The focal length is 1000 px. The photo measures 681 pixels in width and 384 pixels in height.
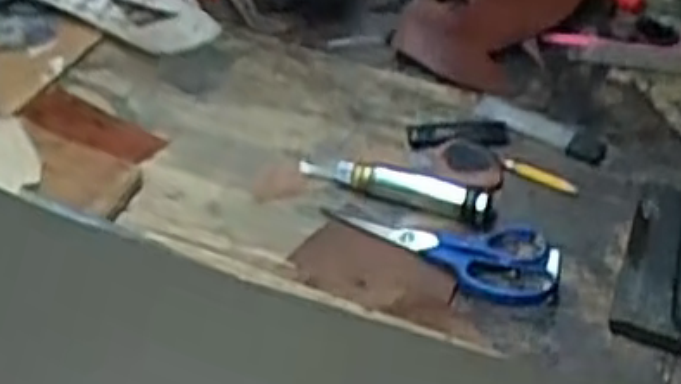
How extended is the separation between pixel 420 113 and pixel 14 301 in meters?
0.342

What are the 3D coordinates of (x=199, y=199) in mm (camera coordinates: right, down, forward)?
(-104, 6, 752)

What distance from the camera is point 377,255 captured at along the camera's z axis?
703 millimetres

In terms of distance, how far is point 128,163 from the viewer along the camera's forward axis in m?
0.753

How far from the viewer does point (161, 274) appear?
686 mm

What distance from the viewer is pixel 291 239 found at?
0.716 metres

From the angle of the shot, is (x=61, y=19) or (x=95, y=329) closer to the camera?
(x=95, y=329)

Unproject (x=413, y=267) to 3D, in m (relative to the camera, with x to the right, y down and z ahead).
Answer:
(0.051, 0.052, 0.685)

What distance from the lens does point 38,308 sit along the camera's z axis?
0.757m

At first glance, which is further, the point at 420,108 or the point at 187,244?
the point at 420,108

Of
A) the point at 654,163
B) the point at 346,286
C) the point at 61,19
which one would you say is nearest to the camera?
the point at 346,286

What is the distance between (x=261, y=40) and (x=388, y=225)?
0.248m

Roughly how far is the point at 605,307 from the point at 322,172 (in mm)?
232

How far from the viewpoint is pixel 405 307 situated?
0.660m

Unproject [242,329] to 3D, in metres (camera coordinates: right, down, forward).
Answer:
(-0.066, 0.094, 0.690)

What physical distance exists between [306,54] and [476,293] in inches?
11.59

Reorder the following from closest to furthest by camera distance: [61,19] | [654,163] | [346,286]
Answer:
[346,286] < [654,163] < [61,19]

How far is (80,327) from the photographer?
0.749 meters

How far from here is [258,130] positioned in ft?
2.615

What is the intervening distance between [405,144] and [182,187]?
17.2 cm

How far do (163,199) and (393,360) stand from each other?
0.216m

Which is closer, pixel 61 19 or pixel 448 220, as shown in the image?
pixel 448 220

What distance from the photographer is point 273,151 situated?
785 mm
